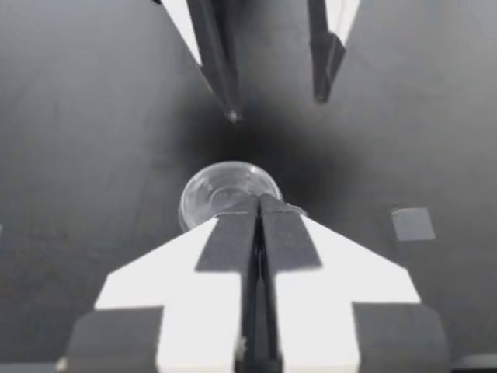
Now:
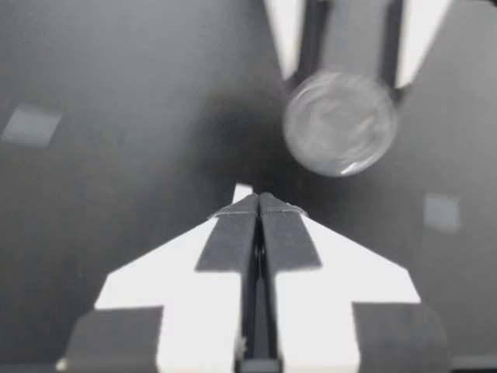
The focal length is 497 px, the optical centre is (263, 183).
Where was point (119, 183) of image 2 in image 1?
[67, 288]
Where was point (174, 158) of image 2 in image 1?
[120, 246]
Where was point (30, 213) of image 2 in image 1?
out of view
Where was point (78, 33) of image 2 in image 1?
[4, 139]
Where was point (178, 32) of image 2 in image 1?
[103, 110]
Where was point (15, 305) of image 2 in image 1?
out of view
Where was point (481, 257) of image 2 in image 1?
[462, 265]
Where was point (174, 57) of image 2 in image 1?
[103, 138]
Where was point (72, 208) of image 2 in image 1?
[24, 329]
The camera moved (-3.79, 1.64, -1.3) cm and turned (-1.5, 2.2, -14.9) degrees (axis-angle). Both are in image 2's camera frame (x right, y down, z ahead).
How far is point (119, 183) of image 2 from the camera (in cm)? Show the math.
In image 1: (67, 288)
Lens distortion: small
Corrected for the turn = (67, 288) rotated by (1.5, -2.2, 14.9) degrees = (26, 219)
Parallax in x = 26 - 119 = -93 px
Pixels from centre = 26 - 263 = -237 px
Depth = (focal length * move right - pixels from centre * move ahead) / parallax = (497 * (-3.79) - (-237) * (-1.3)) / (-93) = (-1883.63 - 308.1) / (-93) = -2191.73 / (-93) = 23.6 cm
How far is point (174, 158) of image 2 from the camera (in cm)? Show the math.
In image 1: (120, 246)
Lens distortion: small
Corrected for the turn = (120, 246) rotated by (1.5, -2.2, 14.9) degrees = (90, 192)
Parallax in x = 90 - 174 = -84 px
Pixels from centre = 90 - 263 = -173 px
Depth = (focal length * move right - pixels from centre * move ahead) / parallax = (497 * (-3.79) - (-173) * (-1.3)) / (-84) = (-1883.63 - 224.9) / (-84) = -2108.53 / (-84) = 25.1 cm
